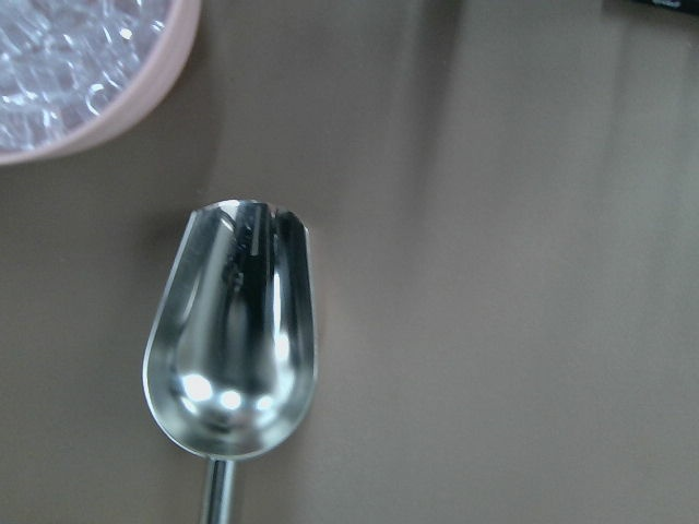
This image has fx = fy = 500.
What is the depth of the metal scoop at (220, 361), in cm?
28.0
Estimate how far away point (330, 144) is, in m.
0.309
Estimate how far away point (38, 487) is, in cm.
32.6
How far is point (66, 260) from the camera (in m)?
0.317
